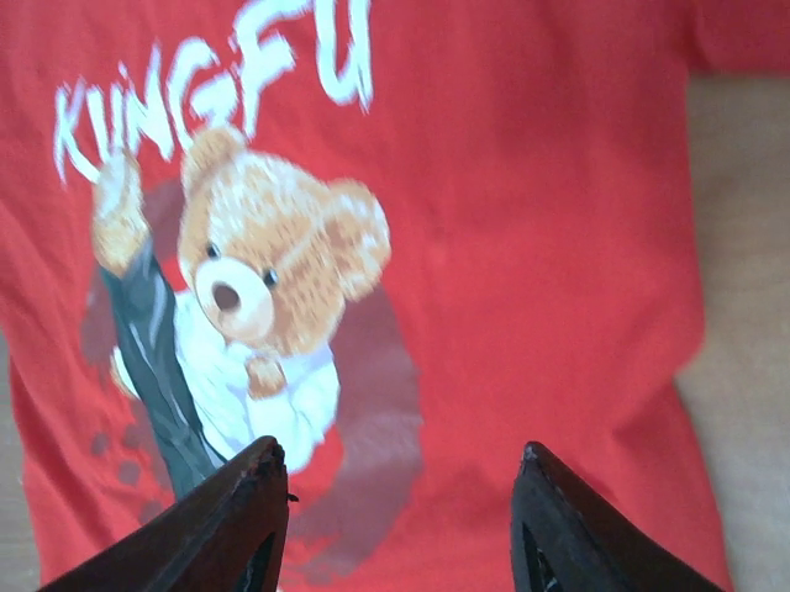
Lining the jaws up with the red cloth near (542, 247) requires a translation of 0.049 m to the right and 0.009 m up.
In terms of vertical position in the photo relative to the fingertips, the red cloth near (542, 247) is further up.
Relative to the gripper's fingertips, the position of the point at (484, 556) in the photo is lower.
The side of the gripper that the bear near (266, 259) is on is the left.
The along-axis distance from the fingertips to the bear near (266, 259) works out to 0.147 m.
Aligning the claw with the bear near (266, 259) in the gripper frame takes 0.067 m to the left and 0.022 m down.
